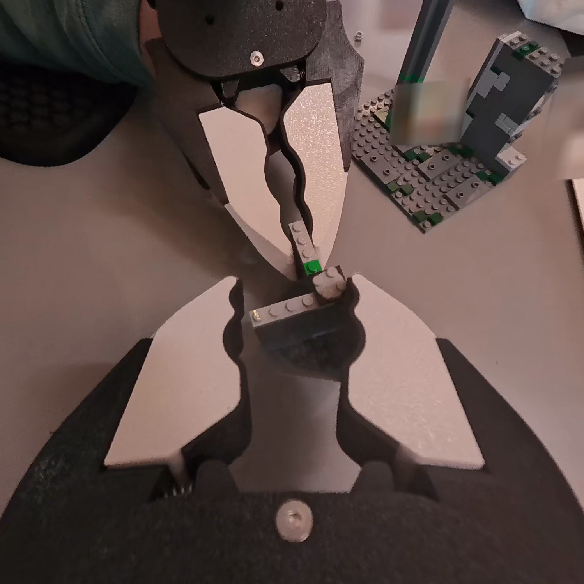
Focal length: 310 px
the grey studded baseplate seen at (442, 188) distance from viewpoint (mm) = 245
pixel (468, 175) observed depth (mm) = 250
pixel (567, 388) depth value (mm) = 195
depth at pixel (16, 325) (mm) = 212
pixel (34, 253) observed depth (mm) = 233
